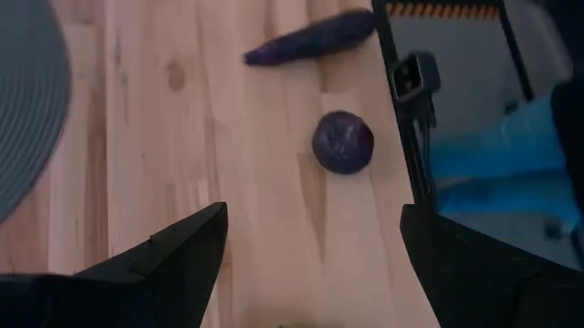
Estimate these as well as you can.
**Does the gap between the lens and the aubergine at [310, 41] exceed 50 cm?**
no

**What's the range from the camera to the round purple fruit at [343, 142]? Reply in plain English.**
Relative to the camera, the round purple fruit at [343, 142] sits at a depth of 27.9 cm.

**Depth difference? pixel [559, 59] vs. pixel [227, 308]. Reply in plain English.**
How much farther pixel [559, 59] is than pixel [227, 308] from the camera: 128.7 cm.

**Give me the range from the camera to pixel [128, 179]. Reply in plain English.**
The depth of pixel [128, 179] is 27.3 cm.

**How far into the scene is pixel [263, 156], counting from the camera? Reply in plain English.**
The camera is separated from pixel [263, 156] by 31.1 cm.

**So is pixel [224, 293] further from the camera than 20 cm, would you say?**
yes

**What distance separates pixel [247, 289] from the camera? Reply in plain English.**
The distance between the camera and pixel [247, 289] comes out to 27.8 cm.

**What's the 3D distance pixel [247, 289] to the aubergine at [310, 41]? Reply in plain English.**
The vector from pixel [247, 289] to the aubergine at [310, 41] has a length of 26.5 cm.

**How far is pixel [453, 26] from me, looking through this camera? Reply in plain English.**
From where the picture was taken, pixel [453, 26] is about 152.7 cm away.

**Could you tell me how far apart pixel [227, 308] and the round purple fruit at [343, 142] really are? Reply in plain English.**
The distance separating pixel [227, 308] and the round purple fruit at [343, 142] is roughly 18.7 cm.

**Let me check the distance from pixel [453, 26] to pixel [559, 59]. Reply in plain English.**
Between pixel [453, 26] and pixel [559, 59], the distance is 60.2 cm.

